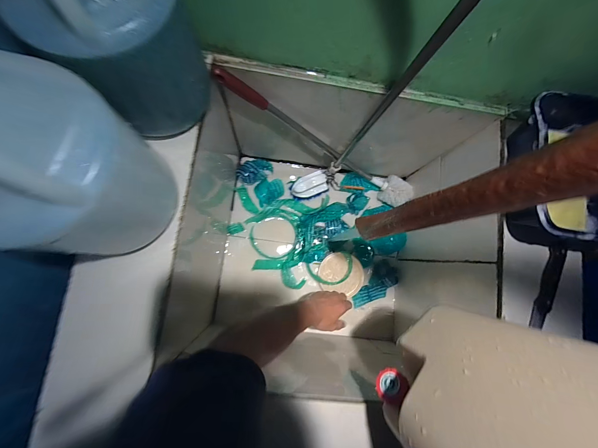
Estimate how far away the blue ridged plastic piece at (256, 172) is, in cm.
73.1
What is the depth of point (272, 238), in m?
0.730
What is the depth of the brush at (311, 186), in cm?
74.7
